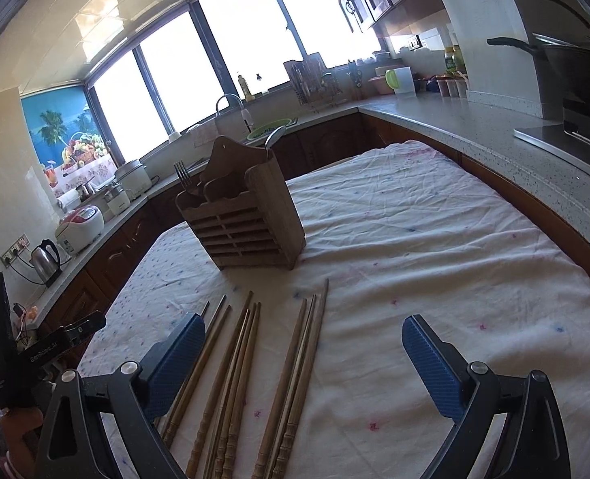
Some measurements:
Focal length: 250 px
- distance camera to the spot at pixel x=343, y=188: 46.9 cm
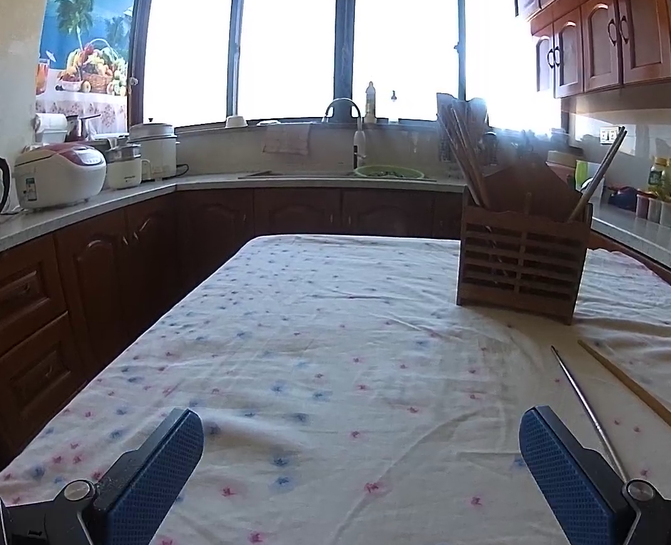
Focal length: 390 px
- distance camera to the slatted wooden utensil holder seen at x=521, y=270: 39.2 cm
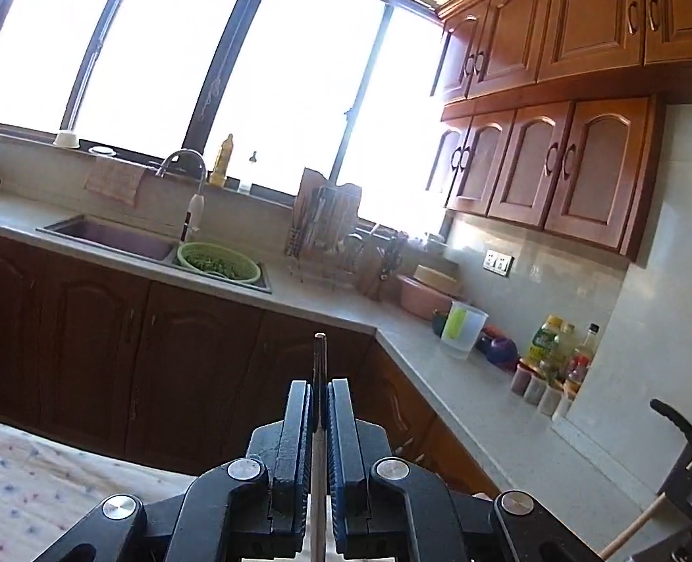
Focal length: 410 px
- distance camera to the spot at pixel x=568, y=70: 89.4 cm
